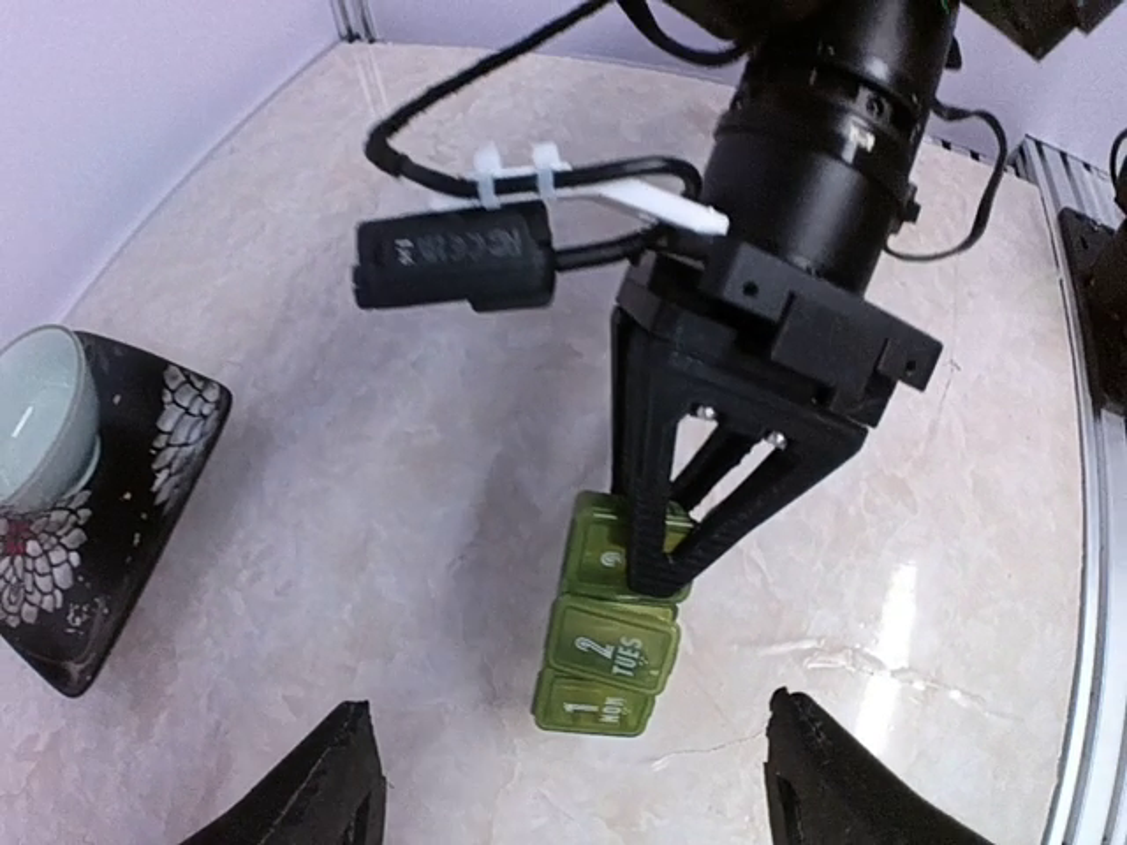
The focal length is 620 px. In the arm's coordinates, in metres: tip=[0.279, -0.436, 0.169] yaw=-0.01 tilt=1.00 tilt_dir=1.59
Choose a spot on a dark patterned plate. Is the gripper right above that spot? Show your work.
Dark patterned plate: at (80, 558)
Spot straight below the gripper: (592, 750)
Error right in the image ≈ -0.284 m
Error up in the image ≈ 0.075 m
Image right, in the arm's axes = (cos(yaw), sin(yaw)) = (cos(-0.01), sin(-0.01)) = (1.000, -0.010)
Image up, in the arm's axes = (-sin(yaw), cos(yaw)) = (0.010, 1.000)
Move = error right × image right + error up × image up = -0.284 × (1.000, -0.010) + 0.075 × (0.010, 1.000) = (-0.283, 0.078) m
Goal = tip + move = (0.279, -0.436) + (-0.283, 0.078) = (-0.004, -0.358) m
Distance to move = √((-0.283)² + 0.078²) = 0.294 m
Lined up (within 0.02 m)? 0.294 ≥ 0.02, so no
